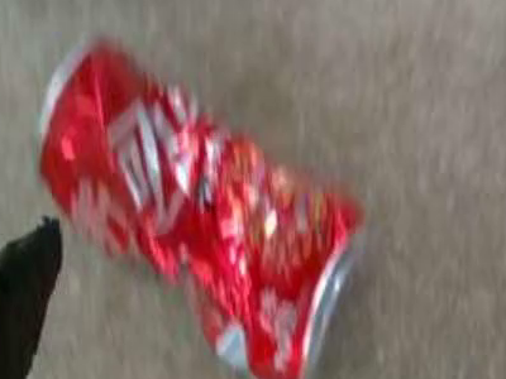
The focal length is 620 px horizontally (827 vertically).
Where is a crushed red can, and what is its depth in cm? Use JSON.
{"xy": [170, 188], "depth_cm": 23.8}
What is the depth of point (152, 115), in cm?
24.7
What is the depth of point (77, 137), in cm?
23.4
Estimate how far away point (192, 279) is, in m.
0.231
